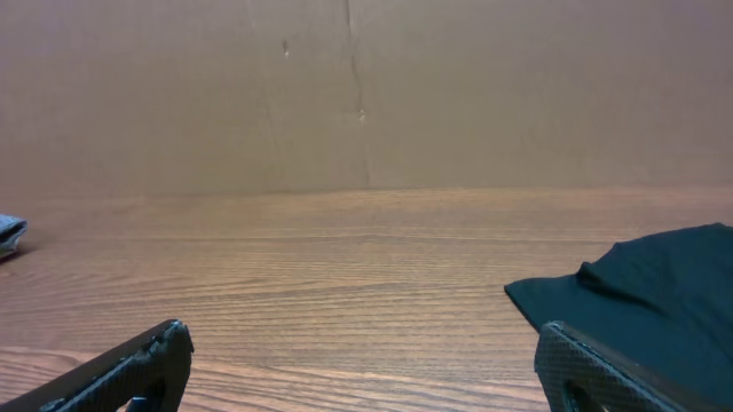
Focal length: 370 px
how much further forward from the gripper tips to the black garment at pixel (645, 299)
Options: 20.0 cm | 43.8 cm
20.0 cm

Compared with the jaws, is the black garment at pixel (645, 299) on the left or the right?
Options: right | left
right

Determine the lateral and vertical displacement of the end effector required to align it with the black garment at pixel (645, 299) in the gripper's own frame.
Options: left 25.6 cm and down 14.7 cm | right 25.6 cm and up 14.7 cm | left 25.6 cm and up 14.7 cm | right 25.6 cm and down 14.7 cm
right 25.6 cm and down 14.7 cm

